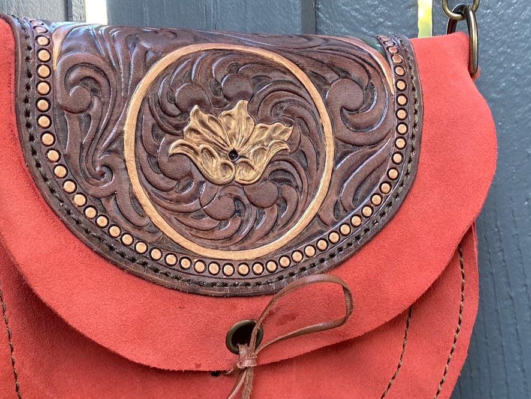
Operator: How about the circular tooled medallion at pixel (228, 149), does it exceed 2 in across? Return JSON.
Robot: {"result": true}
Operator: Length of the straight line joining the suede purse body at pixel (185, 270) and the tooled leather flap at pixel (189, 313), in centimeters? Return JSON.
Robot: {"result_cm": 1.6}
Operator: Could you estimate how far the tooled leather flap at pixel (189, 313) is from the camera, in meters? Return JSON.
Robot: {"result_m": 0.330}
